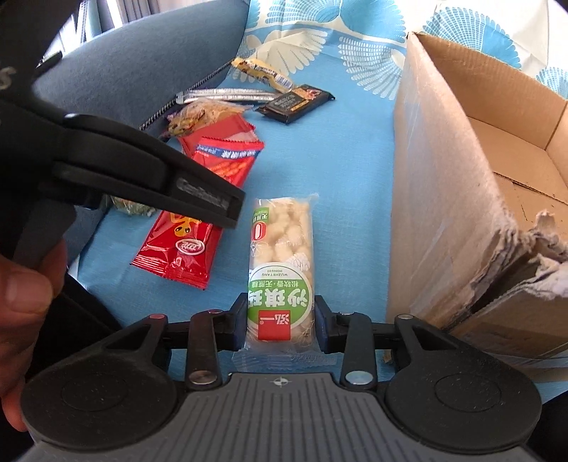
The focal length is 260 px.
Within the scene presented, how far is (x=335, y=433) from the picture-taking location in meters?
0.04

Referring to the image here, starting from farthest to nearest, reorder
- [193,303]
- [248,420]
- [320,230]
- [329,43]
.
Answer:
[329,43], [320,230], [193,303], [248,420]

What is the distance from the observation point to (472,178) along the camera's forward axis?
7.0 cm

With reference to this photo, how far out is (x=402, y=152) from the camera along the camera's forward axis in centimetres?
21.7

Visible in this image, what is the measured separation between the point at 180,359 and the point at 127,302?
0.07m

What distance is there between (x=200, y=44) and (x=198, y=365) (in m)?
0.43

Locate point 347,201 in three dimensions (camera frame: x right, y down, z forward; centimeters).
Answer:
(5.9, -3.3, 23.0)

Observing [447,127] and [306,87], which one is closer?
[447,127]

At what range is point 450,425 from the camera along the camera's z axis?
0.118 ft

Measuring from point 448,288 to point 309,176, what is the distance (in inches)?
7.41

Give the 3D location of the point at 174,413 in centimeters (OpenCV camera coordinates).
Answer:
(-2.3, 3.7, 4.4)

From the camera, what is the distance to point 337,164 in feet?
0.85

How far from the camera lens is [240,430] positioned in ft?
0.13

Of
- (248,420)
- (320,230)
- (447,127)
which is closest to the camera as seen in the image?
(248,420)

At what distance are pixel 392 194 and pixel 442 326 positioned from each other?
6.86 inches

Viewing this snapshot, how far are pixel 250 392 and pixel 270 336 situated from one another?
2.59 inches

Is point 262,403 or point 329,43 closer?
point 262,403

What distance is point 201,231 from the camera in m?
0.18

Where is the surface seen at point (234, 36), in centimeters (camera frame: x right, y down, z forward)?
(-9.0, -38.2, 39.2)

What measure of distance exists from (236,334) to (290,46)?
18.24 inches

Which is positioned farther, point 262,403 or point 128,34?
point 128,34

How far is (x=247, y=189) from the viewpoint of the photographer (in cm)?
24.2

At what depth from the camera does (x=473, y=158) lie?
0.07 metres
